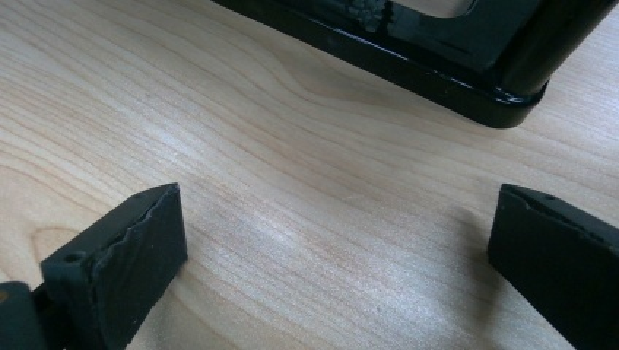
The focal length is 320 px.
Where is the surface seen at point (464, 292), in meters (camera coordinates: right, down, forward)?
(0.045, 0.034, 0.091)

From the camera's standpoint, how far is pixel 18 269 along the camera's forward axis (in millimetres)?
95

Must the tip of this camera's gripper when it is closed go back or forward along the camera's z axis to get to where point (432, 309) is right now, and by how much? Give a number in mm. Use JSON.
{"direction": "back", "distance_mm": 24}

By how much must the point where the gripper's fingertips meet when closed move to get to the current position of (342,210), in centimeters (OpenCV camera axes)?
(0.2, 0.5, -1.0)

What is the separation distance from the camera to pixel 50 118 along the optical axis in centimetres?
12.0

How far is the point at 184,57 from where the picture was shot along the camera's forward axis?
0.13 metres

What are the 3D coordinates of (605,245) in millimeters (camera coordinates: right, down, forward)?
(53, 13, 56)

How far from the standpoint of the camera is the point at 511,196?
0.08 m

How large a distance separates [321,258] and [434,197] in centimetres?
4.2

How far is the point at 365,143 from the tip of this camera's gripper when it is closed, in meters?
0.02

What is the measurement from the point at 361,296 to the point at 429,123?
67 mm

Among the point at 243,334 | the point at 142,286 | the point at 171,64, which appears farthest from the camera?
the point at 171,64

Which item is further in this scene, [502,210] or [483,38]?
[483,38]

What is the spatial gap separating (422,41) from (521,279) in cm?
8.5

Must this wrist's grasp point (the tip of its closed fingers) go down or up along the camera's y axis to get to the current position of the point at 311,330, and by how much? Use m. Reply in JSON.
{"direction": "down", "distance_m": 0.036}

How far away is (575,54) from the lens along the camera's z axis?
0.13 meters

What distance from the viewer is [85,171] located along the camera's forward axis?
110 millimetres

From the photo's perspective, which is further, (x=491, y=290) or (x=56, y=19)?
(x=56, y=19)

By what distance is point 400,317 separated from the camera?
0.09 meters

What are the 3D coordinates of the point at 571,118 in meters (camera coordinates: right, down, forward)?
(0.098, -0.021, 0.118)

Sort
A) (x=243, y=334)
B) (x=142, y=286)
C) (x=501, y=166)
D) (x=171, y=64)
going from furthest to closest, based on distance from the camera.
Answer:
(x=171, y=64) > (x=501, y=166) > (x=243, y=334) > (x=142, y=286)

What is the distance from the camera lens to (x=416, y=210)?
0.10 meters

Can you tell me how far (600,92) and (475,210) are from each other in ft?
0.26

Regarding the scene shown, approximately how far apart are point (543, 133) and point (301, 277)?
0.333 feet

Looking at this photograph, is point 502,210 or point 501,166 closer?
point 502,210

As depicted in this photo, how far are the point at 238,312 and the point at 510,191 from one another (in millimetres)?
78

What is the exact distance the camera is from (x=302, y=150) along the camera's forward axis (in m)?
0.11
